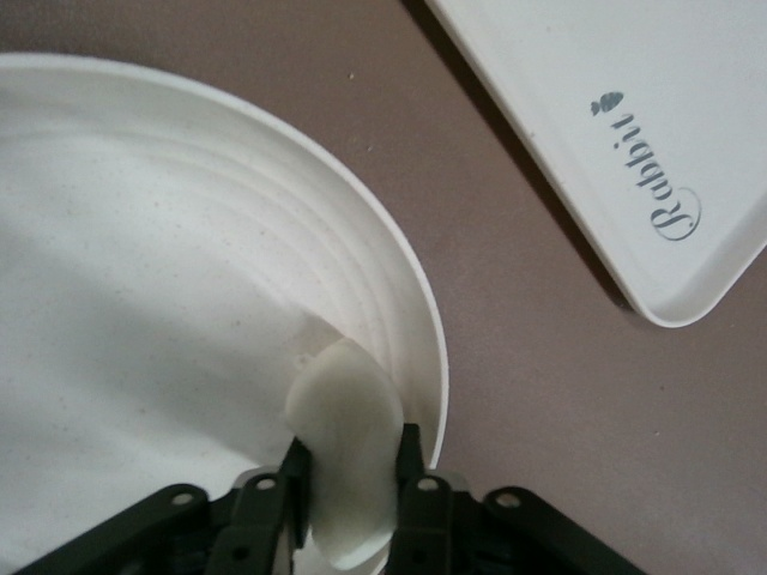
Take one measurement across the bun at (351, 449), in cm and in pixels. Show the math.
Physical span ≈ 6.3 cm
Endpoints: (328, 346), (375, 553)
Span in pixels = √((375 - 328)² + (553 - 346)²) = 212 px
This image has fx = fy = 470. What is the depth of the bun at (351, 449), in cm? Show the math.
Depth = focal length × physical span / span in pixels = 470 × 6.3 / 212 = 14.0 cm
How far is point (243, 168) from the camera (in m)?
0.14
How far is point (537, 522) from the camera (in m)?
0.10
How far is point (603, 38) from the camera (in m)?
0.18
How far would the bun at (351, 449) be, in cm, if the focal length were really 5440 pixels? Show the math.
Depth = focal length × physical span / span in pixels = 5440 × 6.3 / 212 = 161.7 cm
